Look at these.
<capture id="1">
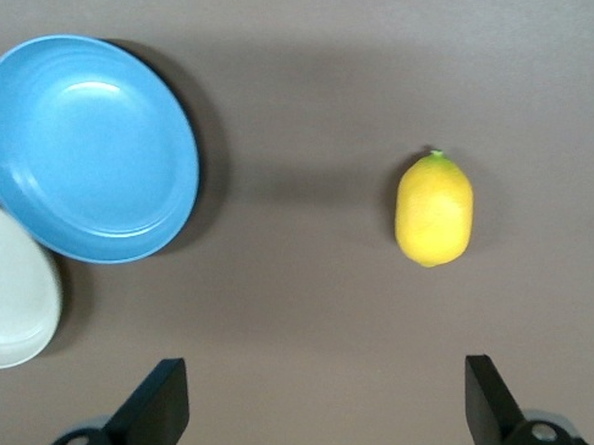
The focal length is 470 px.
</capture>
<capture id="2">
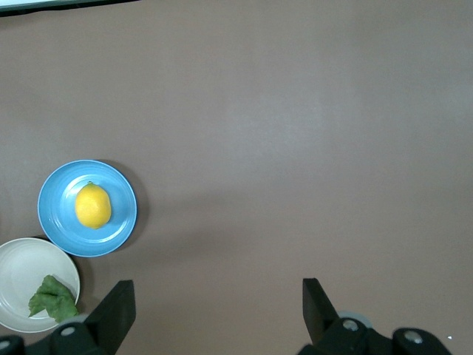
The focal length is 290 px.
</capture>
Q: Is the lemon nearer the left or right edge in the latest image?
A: left
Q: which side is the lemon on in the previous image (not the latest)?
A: right
